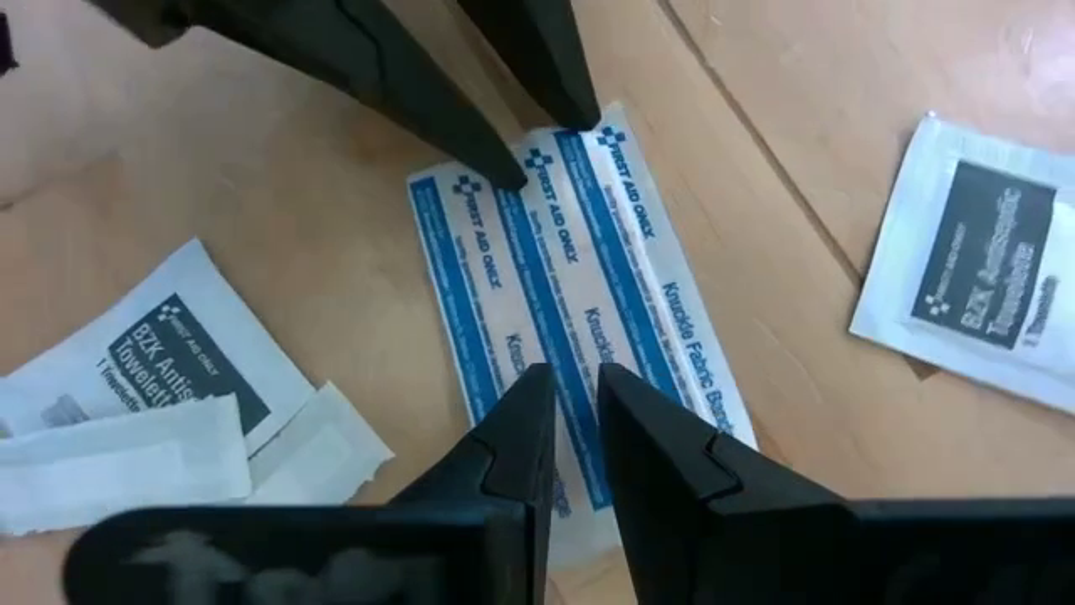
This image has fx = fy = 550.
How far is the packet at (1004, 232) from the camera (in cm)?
12.2
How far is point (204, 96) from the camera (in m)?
0.133
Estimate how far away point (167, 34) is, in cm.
9.2
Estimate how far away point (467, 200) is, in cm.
12.5
